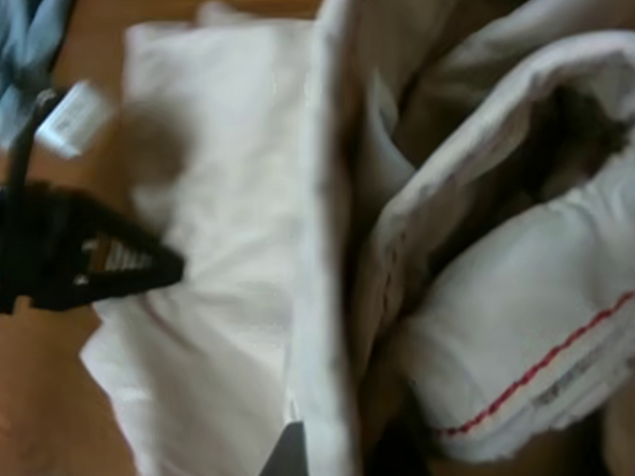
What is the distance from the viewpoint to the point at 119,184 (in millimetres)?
436

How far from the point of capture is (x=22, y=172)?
1.005 feet

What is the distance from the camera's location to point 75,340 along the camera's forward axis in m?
0.47

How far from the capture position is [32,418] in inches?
19.89

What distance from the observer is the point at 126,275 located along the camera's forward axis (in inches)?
13.38

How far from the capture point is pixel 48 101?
12.42 inches

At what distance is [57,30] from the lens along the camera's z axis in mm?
531

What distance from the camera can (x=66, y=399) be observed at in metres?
0.47

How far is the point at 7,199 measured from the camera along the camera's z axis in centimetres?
29.8
